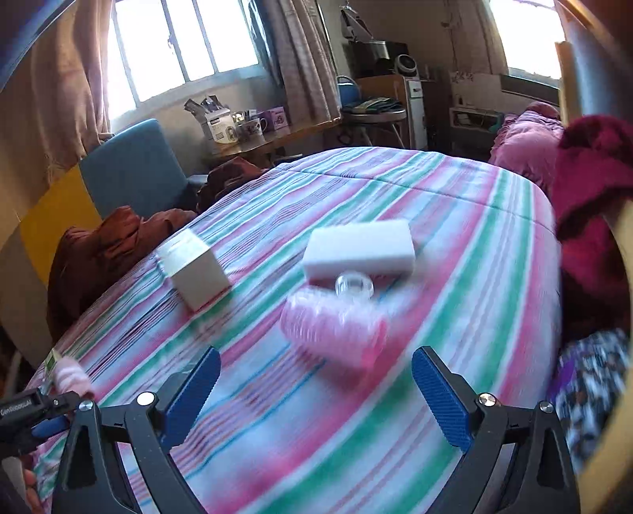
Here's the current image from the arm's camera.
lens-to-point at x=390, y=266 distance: 190 mm.
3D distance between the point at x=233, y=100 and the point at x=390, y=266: 1407 mm.
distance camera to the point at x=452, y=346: 134 mm.
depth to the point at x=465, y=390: 69 mm.
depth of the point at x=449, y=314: 152 mm.
